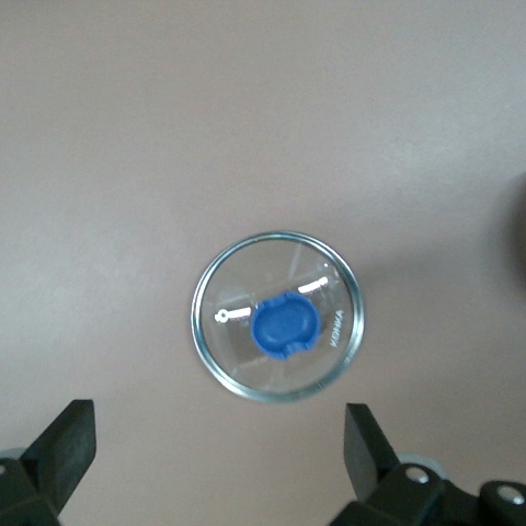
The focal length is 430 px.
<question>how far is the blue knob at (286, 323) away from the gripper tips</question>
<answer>The gap from the gripper tips to the blue knob at (286, 323) is around 22 centimetres.</answer>
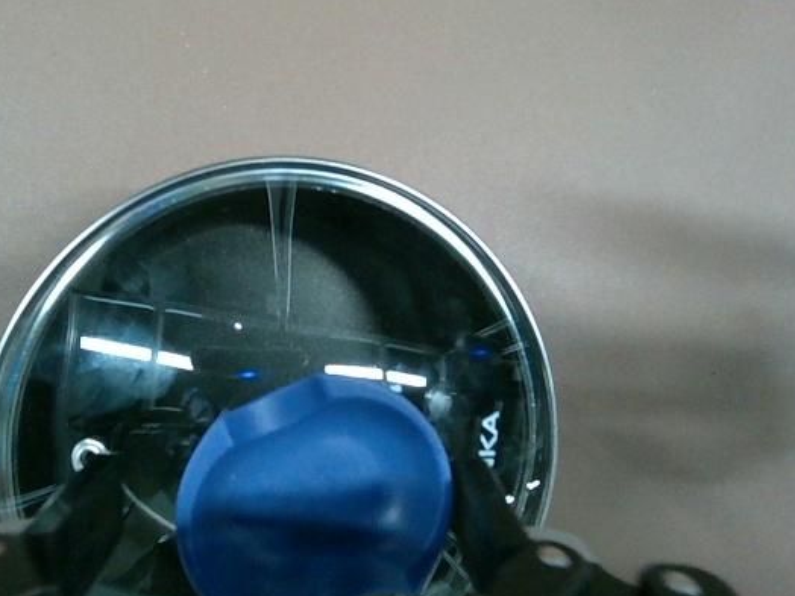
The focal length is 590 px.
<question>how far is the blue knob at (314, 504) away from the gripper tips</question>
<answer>The gap from the gripper tips to the blue knob at (314, 504) is around 4 centimetres.</answer>
